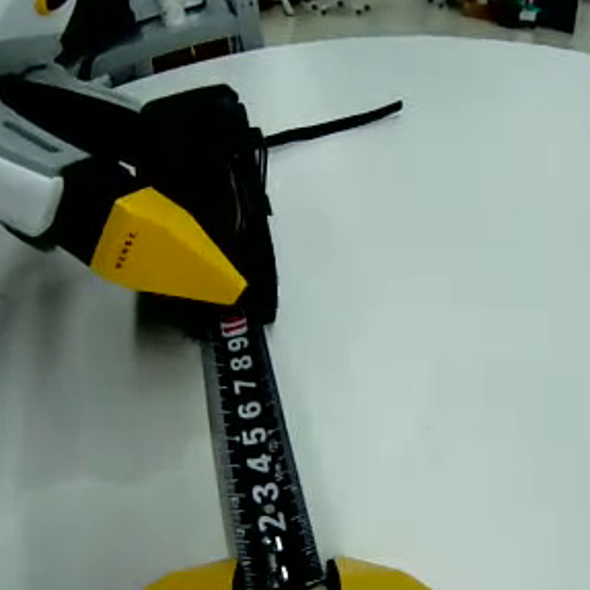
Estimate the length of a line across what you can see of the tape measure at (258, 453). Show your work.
Real span ≈ 2.4 cm
Opposite edges: (218, 464), (289, 446)
Span in the image = √((289 - 218)² + (464 - 446)²) = 73 px
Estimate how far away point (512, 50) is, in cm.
41.4
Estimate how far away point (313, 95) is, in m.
0.322
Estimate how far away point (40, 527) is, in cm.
14.1
